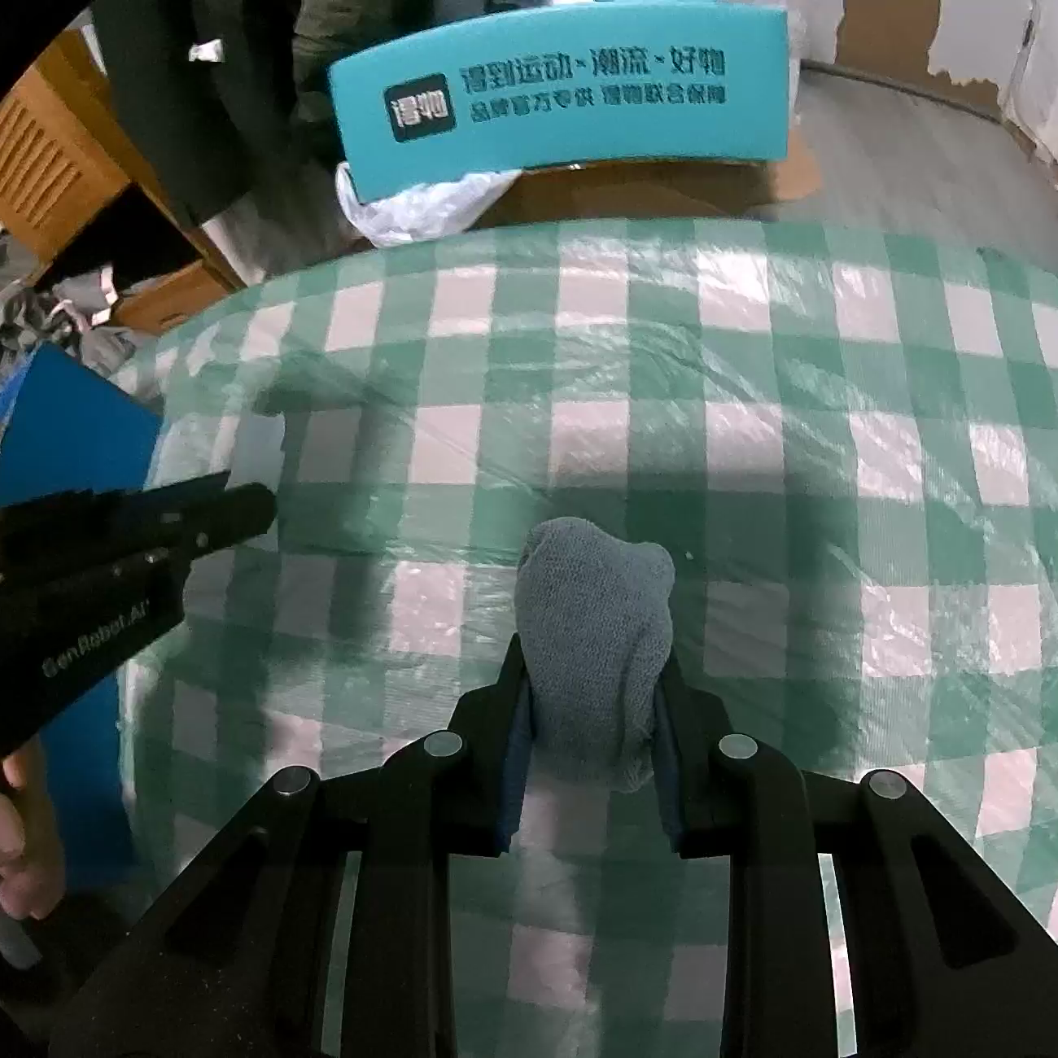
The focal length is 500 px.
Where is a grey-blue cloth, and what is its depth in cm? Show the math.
Pixel: (592, 596)
Endpoints: (521, 641), (663, 664)
Size in pixels = √((663 - 521)² + (664 - 641)²) = 144 px
True size ≈ 3.1 cm
Depth = focal length × true size / size in pixels = 500 × 3.1 / 144 = 10.8 cm
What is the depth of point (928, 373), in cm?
17.2
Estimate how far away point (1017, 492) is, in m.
0.156
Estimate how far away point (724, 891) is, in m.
0.137
